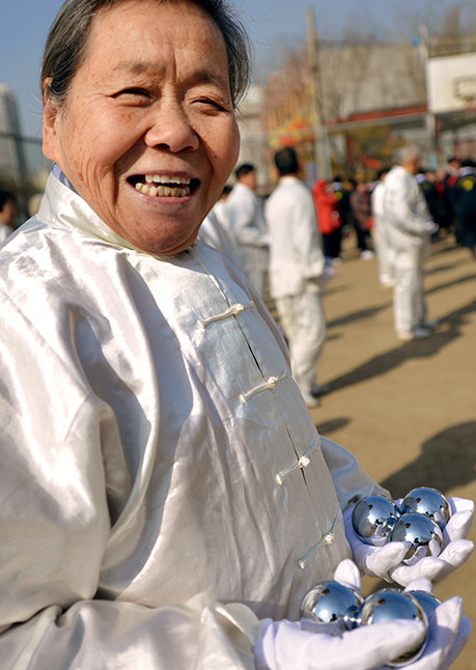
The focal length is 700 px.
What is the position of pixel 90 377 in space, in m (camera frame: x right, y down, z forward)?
(-0.21, 0.06, 1.01)

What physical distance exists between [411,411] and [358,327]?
3.28 meters

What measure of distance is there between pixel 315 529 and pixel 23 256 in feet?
2.16

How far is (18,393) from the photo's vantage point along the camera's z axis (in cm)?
95

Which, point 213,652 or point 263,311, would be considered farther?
point 263,311

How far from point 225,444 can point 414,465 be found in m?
3.43

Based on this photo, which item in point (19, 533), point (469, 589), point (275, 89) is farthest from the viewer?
point (275, 89)

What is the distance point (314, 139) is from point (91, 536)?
76.2 feet

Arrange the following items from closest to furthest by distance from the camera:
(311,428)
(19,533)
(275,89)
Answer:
(19,533) → (311,428) → (275,89)

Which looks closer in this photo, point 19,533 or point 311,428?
point 19,533

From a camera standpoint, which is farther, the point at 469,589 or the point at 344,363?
the point at 344,363

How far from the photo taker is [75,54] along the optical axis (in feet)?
3.62

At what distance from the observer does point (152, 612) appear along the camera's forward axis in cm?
97

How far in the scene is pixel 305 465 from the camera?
3.96 ft

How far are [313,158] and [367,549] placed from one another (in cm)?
2777

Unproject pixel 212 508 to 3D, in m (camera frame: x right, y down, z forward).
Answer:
(-0.04, 0.26, 1.05)

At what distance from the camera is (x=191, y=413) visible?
1051 mm

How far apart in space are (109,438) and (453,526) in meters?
0.77

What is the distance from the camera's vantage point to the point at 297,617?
114 cm

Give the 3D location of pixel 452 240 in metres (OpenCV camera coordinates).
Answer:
(5.00, -2.21, 16.31)

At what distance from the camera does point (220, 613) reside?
0.98 metres

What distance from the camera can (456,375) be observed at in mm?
6099

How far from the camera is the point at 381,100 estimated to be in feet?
104
